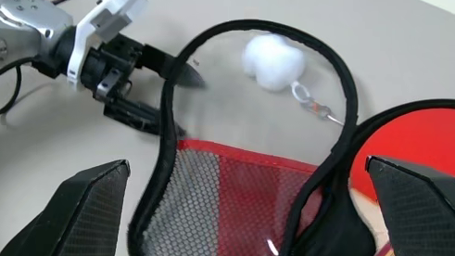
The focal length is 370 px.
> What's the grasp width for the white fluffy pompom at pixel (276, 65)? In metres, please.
0.066 m.
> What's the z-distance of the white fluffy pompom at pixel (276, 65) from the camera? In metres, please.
0.386 m.
